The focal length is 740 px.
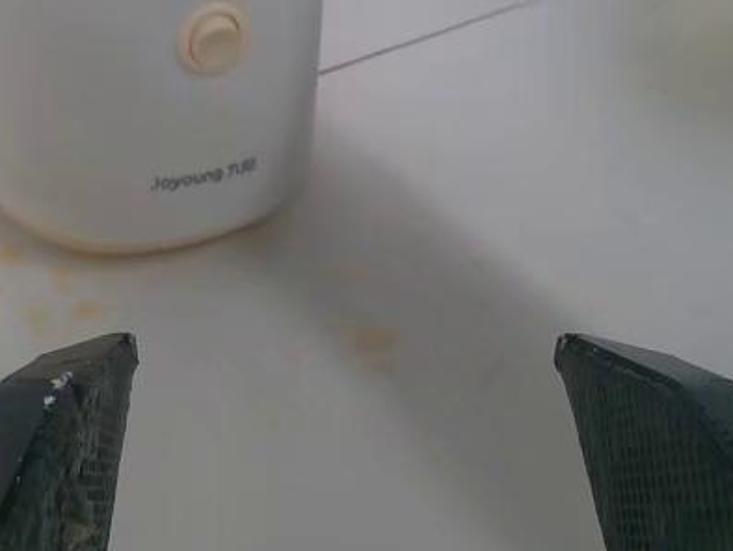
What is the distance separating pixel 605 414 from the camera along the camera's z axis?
92 mm

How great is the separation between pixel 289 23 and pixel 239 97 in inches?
1.11

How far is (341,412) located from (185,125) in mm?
100

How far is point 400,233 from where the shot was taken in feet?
0.952

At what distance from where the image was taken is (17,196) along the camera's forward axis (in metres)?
0.236

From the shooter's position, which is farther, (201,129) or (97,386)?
(201,129)

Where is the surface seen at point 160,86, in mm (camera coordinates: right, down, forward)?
(-61, -56, 211)

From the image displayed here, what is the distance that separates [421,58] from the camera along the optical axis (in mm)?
393

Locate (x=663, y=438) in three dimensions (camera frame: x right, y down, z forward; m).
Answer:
(0.031, 0.017, 0.079)

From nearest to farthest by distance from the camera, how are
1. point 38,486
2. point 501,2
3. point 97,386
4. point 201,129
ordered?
point 38,486
point 97,386
point 201,129
point 501,2

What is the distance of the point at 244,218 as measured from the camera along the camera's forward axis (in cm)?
26.2

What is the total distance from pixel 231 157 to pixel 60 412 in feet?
0.591

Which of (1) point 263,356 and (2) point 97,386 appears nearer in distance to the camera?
(2) point 97,386

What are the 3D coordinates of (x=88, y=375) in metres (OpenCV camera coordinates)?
(-0.031, 0.011, 0.079)

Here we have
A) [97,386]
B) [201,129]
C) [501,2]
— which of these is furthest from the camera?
[501,2]

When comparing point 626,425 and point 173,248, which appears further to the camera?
point 173,248

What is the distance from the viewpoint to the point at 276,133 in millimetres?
251

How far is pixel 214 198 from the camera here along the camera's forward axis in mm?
247

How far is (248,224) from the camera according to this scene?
0.904 ft

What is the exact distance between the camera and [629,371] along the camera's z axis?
8.7 centimetres

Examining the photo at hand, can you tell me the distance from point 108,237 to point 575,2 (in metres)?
0.365

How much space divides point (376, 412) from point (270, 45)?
0.117 metres

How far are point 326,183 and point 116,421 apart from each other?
8.76 inches
